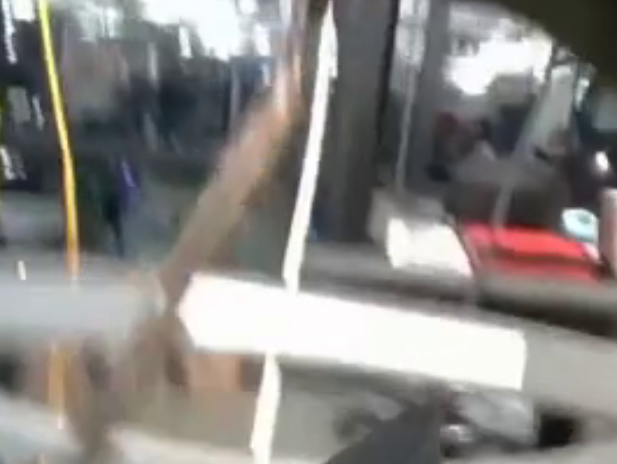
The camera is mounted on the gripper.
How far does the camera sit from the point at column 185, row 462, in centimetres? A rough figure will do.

23 cm

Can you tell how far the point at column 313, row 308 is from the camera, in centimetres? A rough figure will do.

22 cm

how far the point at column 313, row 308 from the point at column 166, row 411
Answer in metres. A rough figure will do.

0.05 m

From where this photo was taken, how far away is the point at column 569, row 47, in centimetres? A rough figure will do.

12 cm

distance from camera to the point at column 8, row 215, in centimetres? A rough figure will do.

176 cm

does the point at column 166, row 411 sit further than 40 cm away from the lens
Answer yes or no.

No

